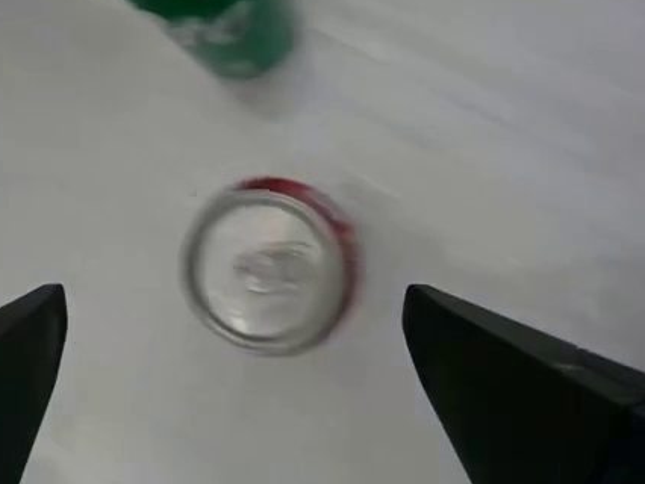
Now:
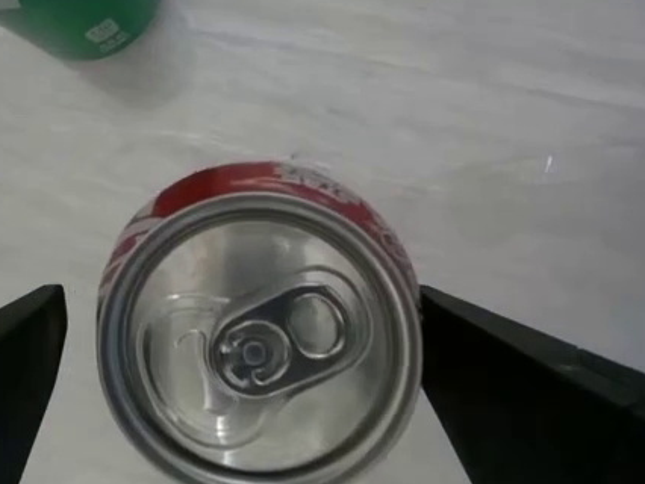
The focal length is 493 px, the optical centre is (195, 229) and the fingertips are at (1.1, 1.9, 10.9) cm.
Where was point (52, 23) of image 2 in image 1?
[214, 56]
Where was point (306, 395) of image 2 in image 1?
[280, 302]
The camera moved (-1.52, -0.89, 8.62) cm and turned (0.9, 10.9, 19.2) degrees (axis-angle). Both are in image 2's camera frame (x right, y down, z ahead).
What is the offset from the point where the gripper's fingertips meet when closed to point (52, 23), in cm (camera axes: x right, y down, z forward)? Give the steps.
Match in image 1: (214, 56)
Lens distortion: small
Without the rotation = (214, 56) rotated by (-0.9, -10.9, -19.2) degrees = (63, 80)
Parallax in y = 80 - 23 = 57 px
Pixels from centre = 80 - 229 = -149 px
Depth = (focal length * move down - pixels from centre * move ahead) / parallax = (493 * (-0.89) - (-149) * 8.62) / 57 = (-438.77 - (-1284.38)) / 57 = 845.61 / 57 = 14.8 cm
Right of the camera = (x - centre x) * depth / focal length = (52 - 195) * 14.8 / 493 = -4.3 cm
Down from the camera = (y - centre y) * depth / focal length = (23 - 229) * 14.8 / 493 = -6.2 cm
Offset = (right, down, depth) - fingertips = (-4.3, -6.2, 14.8) - (1.1, 1.9, 10.9) = (-5.4, -8.1, 3.9) cm
Between the fingers? no
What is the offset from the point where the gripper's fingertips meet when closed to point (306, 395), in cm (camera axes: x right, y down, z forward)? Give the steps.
Match in image 1: (280, 302)
Lens distortion: small
Without the rotation = (280, 302) rotated by (-0.9, -10.9, -19.2) degrees = (207, 292)
Parallax in y = 292 - 395 = -103 px
Pixels from centre = 292 - 229 = 63 px
Depth = (focal length * move down - pixels from centre * move ahead) / parallax = (493 * (-0.89) - 63 * 8.62) / (-103) = (-438.77 - 543.06) / (-103) = -981.83 / (-103) = 9.5 cm
Right of the camera = (x - centre x) * depth / focal length = (306 - 195) * 9.5 / 493 = 2.1 cm
Down from the camera = (y - centre y) * depth / focal length = (395 - 229) * 9.5 / 493 = 3.2 cm
Offset = (right, down, depth) - fingertips = (2.1, 3.2, 9.5) - (1.1, 1.9, 10.9) = (1.0, 1.3, -1.4) cm
Between the fingers? yes
